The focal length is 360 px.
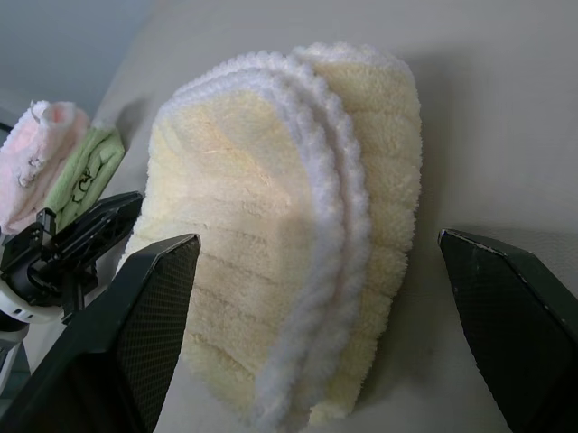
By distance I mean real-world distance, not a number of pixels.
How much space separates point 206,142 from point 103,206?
18.8cm

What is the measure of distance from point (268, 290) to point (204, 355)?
29 mm

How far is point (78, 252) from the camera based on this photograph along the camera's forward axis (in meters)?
0.260

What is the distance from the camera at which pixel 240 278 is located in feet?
0.352

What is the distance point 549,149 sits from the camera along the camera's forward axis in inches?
3.57

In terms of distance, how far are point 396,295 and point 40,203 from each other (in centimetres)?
43.7

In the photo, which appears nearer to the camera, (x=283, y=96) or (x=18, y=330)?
(x=283, y=96)

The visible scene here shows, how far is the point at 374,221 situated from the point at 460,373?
0.042 meters

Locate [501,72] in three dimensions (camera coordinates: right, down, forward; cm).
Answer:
(6.4, -4.3, 10.5)

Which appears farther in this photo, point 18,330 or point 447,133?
point 18,330

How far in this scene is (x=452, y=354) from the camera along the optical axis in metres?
0.087

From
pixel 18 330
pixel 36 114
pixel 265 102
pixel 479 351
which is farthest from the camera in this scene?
pixel 36 114

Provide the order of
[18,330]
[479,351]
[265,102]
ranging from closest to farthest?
[479,351] → [265,102] → [18,330]

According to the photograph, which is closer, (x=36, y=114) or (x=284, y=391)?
(x=284, y=391)

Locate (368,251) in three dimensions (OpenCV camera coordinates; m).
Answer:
(0.021, 0.009, 0.090)

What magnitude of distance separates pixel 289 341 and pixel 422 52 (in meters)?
0.110

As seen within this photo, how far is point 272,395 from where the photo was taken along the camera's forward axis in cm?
8.2

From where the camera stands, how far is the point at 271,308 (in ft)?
0.310

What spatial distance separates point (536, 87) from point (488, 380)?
0.257ft

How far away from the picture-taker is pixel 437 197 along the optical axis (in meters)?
0.103

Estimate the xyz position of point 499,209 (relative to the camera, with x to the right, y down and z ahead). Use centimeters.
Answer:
(5.7, -0.1, 9.3)

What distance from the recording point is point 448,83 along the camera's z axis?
0.115m

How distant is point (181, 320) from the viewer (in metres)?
0.088
